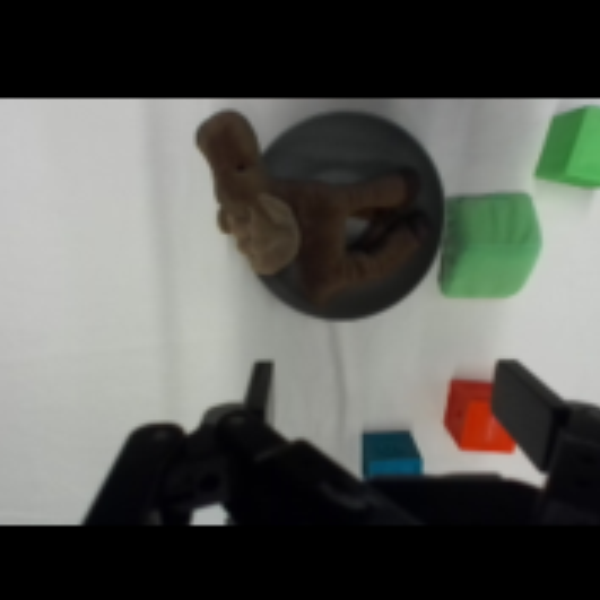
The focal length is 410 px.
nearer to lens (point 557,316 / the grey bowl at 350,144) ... grey bowl at 350,144
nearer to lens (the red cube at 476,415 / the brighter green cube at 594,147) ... brighter green cube
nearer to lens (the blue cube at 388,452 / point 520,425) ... point 520,425
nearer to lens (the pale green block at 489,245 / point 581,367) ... pale green block at 489,245
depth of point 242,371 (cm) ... 45
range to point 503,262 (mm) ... 374
